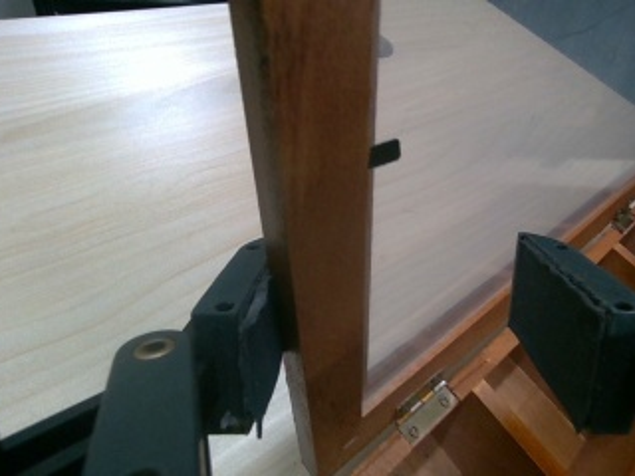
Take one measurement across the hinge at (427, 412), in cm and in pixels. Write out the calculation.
True size ~ 1.1 cm
Endpoints: (413, 398), (437, 422)
Apparent size = sqrt((437 - 413)**2 + (422 - 398)**2) = 34 px
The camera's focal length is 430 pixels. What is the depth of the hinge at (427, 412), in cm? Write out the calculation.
Depth = focal length * true size / apparent size = 430 * 1.1 / 34 = 13.9 cm
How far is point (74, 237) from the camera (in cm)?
20.6
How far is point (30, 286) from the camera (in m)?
0.187
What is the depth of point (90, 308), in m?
0.188
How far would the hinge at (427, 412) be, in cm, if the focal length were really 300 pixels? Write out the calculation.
Depth = focal length * true size / apparent size = 300 * 1.1 / 34 = 9.7 cm
